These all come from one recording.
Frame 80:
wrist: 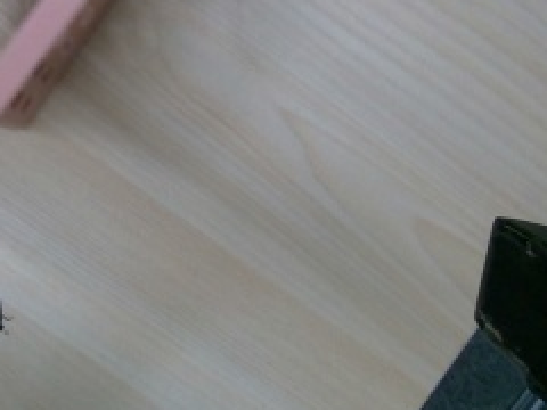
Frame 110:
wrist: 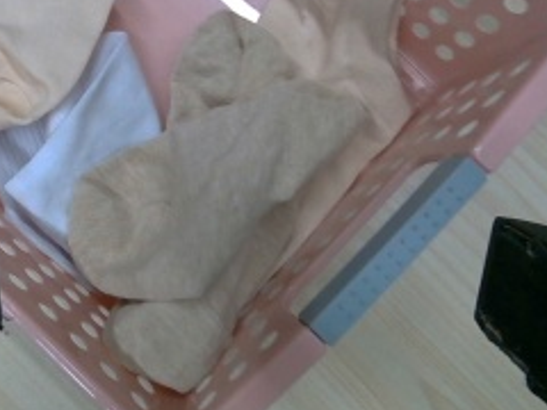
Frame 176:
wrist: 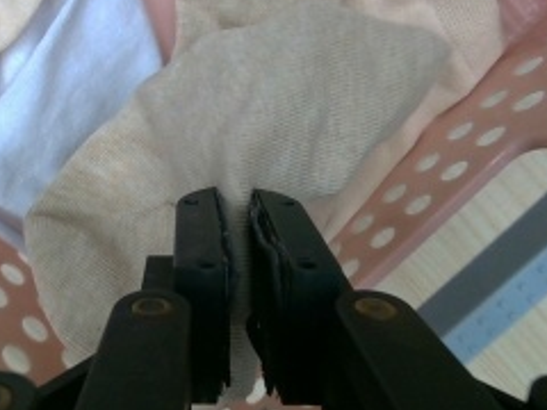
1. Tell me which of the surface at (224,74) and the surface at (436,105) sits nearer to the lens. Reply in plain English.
Looks like the surface at (224,74).
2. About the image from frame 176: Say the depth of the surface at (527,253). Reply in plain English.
Its depth is about 5.0 in.
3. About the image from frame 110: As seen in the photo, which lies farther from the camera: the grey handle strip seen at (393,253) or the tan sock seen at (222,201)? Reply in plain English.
The tan sock is the farther one.
